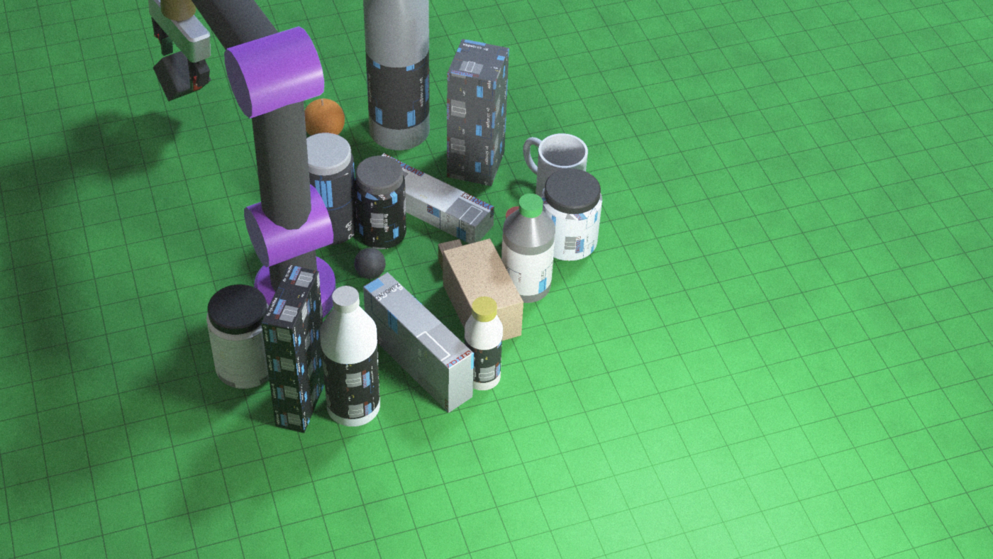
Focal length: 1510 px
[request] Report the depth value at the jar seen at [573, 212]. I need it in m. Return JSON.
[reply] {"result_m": 1.96}
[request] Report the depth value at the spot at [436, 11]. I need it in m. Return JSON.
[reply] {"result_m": 2.38}
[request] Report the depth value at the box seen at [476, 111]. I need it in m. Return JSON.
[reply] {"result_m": 2.03}
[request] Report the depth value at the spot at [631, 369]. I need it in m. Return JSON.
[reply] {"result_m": 1.92}
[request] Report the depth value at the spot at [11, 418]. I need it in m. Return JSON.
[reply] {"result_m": 1.84}
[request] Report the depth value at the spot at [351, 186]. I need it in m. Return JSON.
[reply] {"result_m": 1.98}
